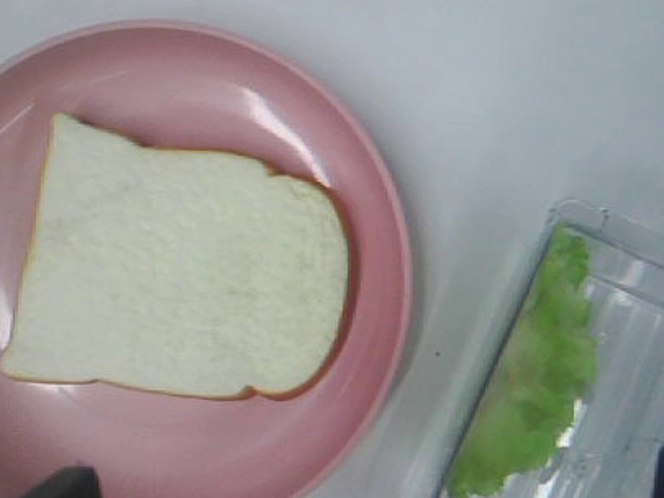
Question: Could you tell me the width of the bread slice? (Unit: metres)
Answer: 0.125 meters

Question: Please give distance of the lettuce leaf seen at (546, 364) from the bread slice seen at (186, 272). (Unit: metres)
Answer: 0.144 meters

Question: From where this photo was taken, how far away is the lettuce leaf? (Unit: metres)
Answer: 0.285 meters

